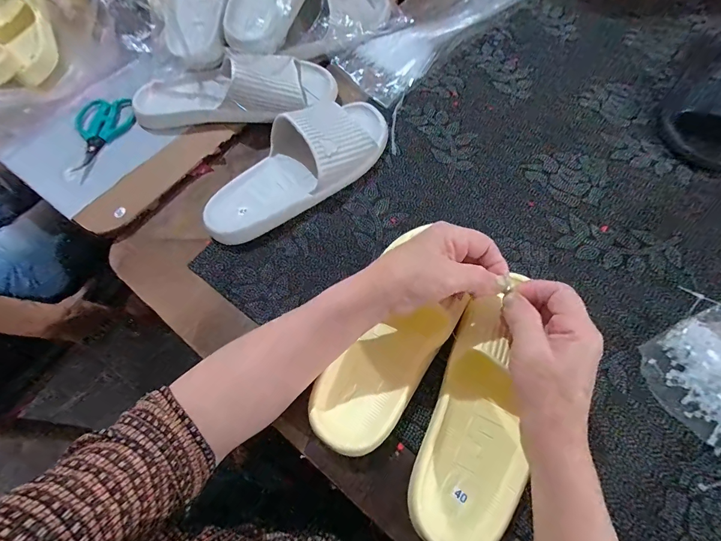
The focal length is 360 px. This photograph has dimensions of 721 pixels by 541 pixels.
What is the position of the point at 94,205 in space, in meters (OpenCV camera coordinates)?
(-0.347, -0.085, 0.465)

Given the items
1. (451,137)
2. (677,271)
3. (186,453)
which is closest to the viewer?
(186,453)

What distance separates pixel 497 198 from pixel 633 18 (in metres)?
0.453

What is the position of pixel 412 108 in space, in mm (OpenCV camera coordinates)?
(76, -239, 525)

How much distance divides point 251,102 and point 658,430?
589 millimetres

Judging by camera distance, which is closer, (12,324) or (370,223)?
(370,223)

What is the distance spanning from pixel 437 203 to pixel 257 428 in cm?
32.6

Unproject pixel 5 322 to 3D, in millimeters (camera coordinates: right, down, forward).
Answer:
(-520, 76, 522)

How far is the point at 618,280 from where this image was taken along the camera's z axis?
0.395 metres

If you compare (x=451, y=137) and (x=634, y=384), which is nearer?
(x=634, y=384)

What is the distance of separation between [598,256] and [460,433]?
0.263 metres

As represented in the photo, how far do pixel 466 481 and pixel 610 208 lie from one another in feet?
1.190

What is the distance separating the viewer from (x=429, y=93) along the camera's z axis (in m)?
0.538

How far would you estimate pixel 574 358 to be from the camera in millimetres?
245

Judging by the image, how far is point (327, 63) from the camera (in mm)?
562

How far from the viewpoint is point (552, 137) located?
0.492m

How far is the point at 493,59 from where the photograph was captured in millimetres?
572

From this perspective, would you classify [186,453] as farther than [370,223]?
No

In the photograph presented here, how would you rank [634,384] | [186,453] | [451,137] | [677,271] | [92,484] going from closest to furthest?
1. [92,484]
2. [186,453]
3. [634,384]
4. [677,271]
5. [451,137]

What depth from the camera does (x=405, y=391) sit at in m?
0.326

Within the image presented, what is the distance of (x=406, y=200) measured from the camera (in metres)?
0.456

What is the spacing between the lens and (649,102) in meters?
0.513

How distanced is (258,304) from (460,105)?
0.407 m
